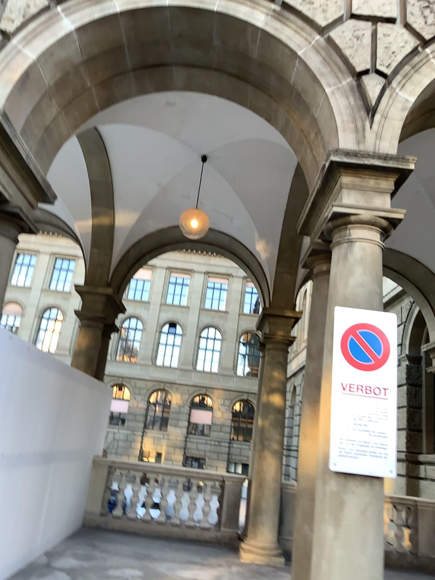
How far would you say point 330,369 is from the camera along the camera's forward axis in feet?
10.1

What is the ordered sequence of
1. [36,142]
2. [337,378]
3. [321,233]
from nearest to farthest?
[337,378]
[321,233]
[36,142]

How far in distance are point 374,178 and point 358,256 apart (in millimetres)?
605

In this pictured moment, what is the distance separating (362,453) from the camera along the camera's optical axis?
9.47 ft

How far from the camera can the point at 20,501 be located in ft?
14.4

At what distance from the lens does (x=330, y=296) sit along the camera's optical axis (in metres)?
3.53

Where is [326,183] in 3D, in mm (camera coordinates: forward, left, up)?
(3822, -869, 796)

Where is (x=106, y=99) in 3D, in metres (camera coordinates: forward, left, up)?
(4.85, 1.11, 1.85)

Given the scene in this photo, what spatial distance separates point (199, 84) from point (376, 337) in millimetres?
3180

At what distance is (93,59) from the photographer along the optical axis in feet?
14.1

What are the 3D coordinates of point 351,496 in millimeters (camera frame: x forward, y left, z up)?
(2783, -777, -1226)

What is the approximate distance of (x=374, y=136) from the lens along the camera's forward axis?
3.55 metres

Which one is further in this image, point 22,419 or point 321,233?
point 22,419

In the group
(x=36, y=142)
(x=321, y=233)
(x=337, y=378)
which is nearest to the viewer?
(x=337, y=378)

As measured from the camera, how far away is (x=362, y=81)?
12.1ft

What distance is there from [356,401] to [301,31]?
9.40 feet

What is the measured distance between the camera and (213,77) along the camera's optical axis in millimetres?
4715

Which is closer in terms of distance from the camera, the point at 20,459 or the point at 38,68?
the point at 38,68

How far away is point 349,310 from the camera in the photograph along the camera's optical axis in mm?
3164

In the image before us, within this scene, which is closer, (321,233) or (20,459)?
(321,233)

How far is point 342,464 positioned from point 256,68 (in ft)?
11.2

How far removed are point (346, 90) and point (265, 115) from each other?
1244mm

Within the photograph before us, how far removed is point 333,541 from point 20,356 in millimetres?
2982
